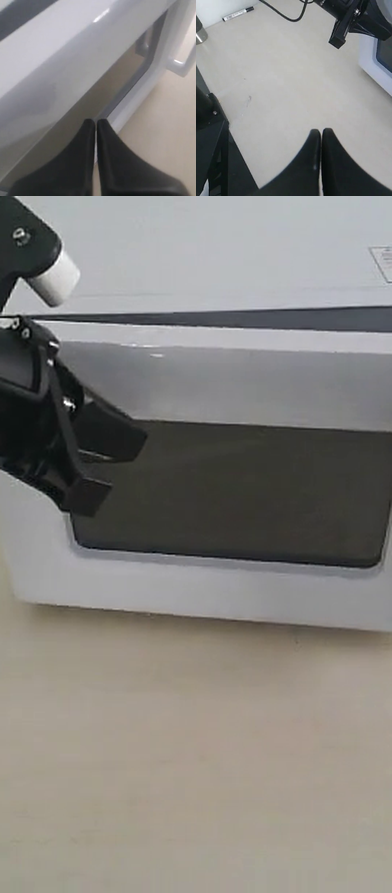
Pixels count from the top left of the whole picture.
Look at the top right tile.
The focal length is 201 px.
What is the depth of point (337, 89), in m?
0.556
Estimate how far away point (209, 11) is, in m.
0.816
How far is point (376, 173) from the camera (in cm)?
41.2
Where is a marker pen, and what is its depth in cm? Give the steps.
Position in the image: (238, 13)
Opposite edges: (222, 19), (253, 7)
Span in the image = sqrt((253 - 222)**2 + (19 - 7)**2) = 33 px
Physical span ~ 14.0 cm
Distance from the camera = focal length * physical span / span in the image = 201 * 14.0 / 33 = 85.3 cm
